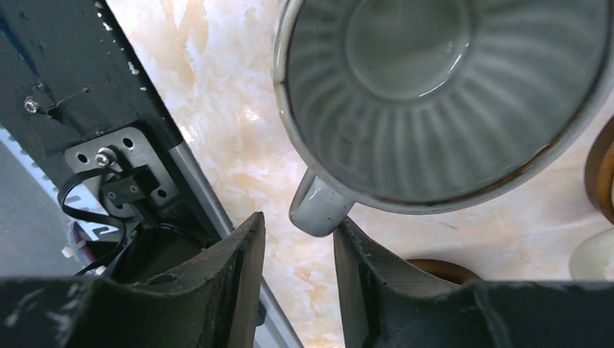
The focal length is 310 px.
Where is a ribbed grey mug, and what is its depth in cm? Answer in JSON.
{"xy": [440, 93], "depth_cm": 14.8}
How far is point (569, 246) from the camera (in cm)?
20.0
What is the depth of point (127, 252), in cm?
20.1
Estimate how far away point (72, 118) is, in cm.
19.9
